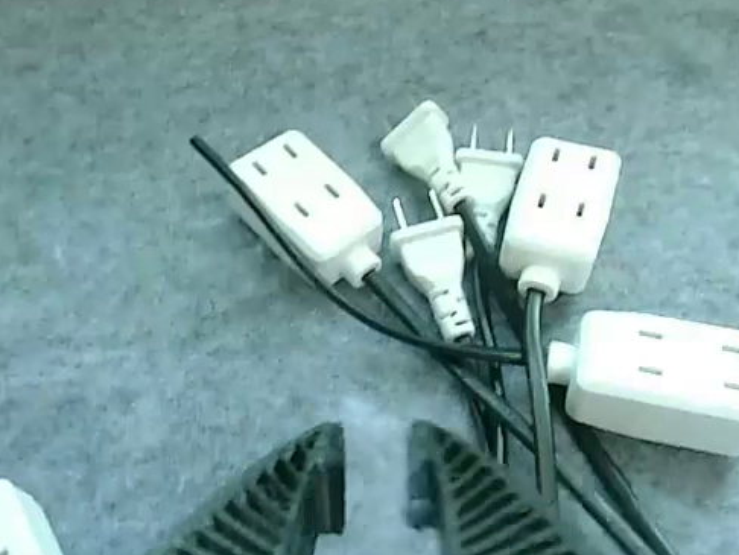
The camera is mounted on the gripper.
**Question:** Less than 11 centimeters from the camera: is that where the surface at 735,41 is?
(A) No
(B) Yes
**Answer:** A

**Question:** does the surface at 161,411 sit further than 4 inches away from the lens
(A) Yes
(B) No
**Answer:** A

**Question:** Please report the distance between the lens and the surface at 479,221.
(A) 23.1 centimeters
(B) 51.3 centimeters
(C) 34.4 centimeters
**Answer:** A

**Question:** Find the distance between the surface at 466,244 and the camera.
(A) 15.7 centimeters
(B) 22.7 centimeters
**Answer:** B

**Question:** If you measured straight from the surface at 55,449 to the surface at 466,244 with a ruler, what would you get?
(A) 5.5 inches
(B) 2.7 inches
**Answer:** A

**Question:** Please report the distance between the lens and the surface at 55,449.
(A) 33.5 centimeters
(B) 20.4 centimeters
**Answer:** B

